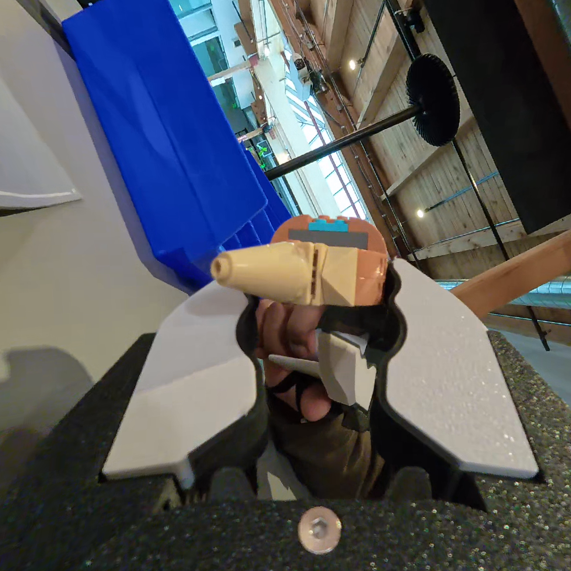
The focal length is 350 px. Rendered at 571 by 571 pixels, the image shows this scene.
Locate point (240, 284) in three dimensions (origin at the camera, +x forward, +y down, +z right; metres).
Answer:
(0.087, 0.000, -0.010)

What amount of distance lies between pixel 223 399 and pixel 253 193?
232 millimetres

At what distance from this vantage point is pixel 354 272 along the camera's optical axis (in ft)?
0.318

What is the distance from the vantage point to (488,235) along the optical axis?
3.797m

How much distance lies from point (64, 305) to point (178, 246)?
141 millimetres

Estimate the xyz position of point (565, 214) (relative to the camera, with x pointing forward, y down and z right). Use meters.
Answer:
(1.981, -0.438, 1.720)

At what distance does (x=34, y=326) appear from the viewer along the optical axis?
0.452 feet

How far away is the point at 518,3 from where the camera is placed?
1.948m

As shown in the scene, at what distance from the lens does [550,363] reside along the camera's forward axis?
9.892ft

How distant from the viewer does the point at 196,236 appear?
292 millimetres

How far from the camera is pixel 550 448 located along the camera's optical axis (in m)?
0.059

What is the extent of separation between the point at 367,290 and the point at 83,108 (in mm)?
319

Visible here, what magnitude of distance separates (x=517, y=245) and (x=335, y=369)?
414.3 centimetres

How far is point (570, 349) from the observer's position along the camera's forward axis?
3098mm

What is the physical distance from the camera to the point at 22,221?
6.35 inches

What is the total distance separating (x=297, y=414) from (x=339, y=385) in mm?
187

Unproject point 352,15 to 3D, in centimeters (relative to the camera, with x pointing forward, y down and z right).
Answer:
(480.4, -370.9, 95.8)
